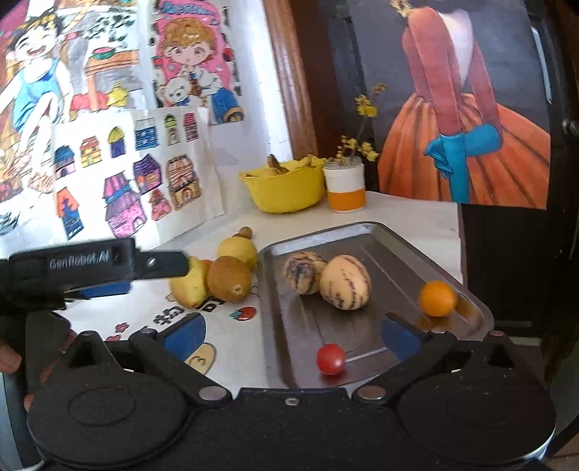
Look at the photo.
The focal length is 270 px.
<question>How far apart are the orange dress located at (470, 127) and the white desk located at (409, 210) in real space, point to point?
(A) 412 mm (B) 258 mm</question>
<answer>(A)</answer>
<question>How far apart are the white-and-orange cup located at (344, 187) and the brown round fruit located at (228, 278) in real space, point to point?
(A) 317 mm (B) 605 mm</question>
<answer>(A)</answer>
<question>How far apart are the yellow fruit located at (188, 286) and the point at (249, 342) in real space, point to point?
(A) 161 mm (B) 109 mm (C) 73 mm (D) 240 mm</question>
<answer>(B)</answer>
